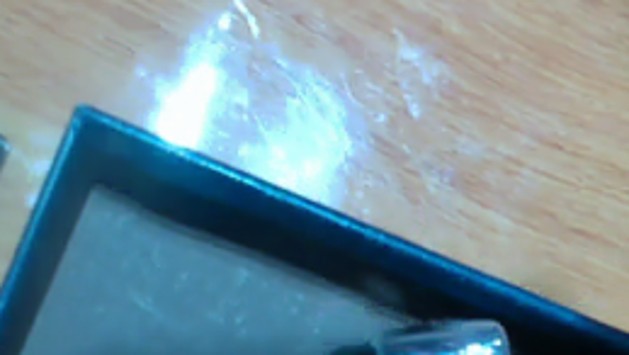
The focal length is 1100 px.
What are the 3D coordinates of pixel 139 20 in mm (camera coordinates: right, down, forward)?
(-48, -43, 298)

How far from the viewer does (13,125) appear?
0.291m

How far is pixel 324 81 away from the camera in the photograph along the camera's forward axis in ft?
0.993

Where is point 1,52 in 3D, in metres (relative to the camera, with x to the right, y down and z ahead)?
(-0.084, -0.034, 0.292)

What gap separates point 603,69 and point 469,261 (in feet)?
0.217

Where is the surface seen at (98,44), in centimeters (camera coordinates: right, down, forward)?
(-5.9, -3.6, 29.6)

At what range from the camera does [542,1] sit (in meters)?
0.312

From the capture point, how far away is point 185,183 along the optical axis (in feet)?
0.764

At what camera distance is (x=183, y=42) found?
0.299 metres

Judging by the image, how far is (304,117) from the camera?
0.989 feet

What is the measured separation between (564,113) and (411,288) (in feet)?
0.248

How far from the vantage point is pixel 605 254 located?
309 millimetres

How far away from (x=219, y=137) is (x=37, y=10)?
60 millimetres

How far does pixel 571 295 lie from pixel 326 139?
3.16 inches

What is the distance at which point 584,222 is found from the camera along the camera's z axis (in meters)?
0.309

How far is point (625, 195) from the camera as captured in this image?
0.311m
